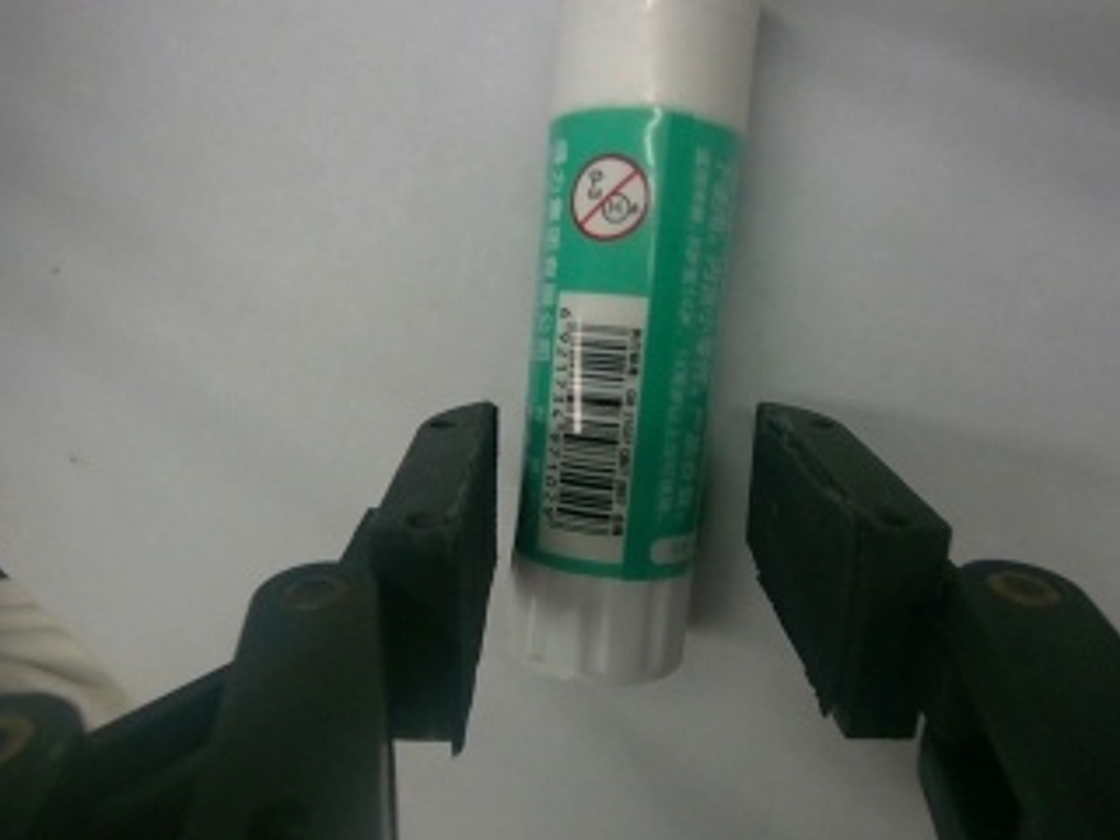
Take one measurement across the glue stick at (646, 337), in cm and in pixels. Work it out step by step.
True size ~ 2.1 cm
Edge pixels: (532, 326), (713, 345)
Size in the image = sqrt((713 - 532)**2 + (345 - 326)**2) = 182 px
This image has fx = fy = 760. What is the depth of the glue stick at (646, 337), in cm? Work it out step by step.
Distance = focal length * true size / size in the image = 760 * 2.1 / 182 = 8.8 cm
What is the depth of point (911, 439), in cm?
10.2
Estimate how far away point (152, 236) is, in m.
0.153
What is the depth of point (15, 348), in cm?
17.2
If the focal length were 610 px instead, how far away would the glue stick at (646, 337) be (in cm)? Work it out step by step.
Distance = focal length * true size / size in the image = 610 * 2.1 / 182 = 7.0 cm
